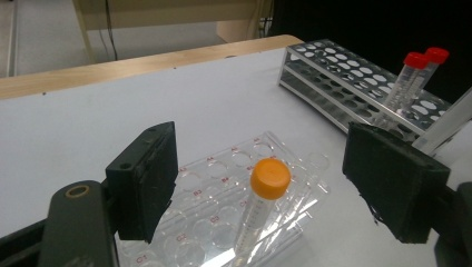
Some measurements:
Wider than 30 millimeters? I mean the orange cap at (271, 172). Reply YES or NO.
NO

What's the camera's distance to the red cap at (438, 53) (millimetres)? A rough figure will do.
271 millimeters

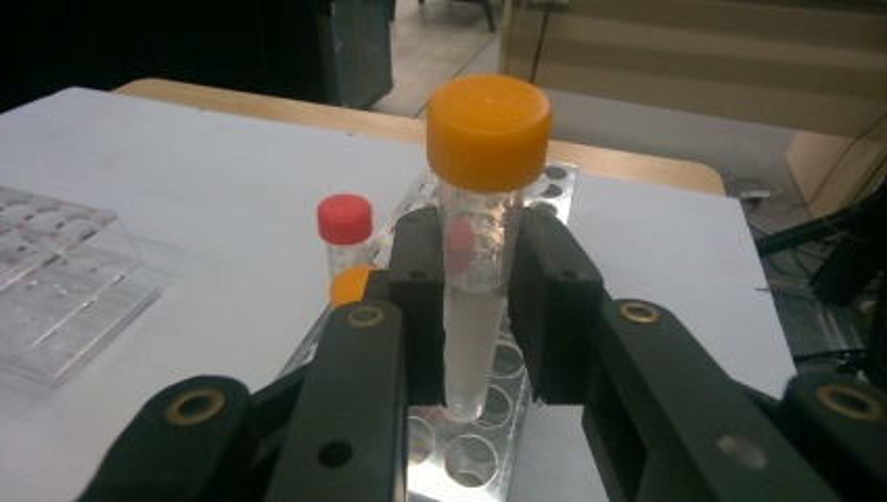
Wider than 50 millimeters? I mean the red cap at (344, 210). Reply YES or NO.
NO

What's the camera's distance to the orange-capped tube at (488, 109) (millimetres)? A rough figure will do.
66 millimeters

